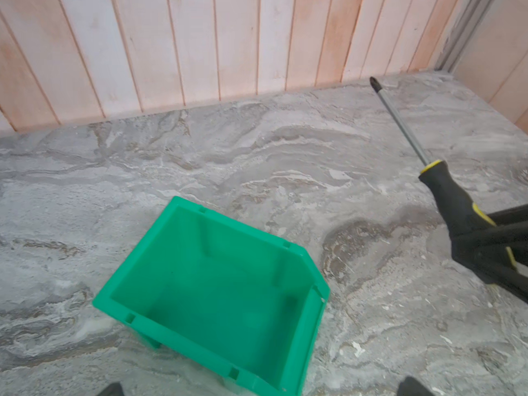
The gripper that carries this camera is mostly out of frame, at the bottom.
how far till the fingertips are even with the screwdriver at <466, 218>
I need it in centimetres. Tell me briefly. Something like 8.7 cm.
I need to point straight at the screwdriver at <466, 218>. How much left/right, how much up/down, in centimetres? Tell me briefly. Approximately 12.0 cm right and 2.3 cm up.
